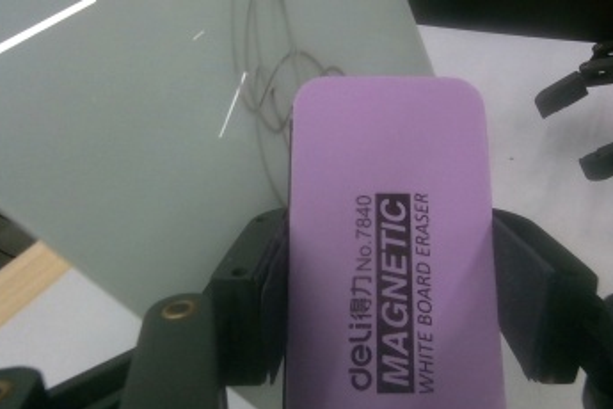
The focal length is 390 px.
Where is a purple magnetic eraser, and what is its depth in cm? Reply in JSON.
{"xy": [395, 356], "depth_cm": 7.7}
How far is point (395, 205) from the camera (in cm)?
8.2
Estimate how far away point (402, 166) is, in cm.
8.4
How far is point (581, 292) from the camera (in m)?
0.07
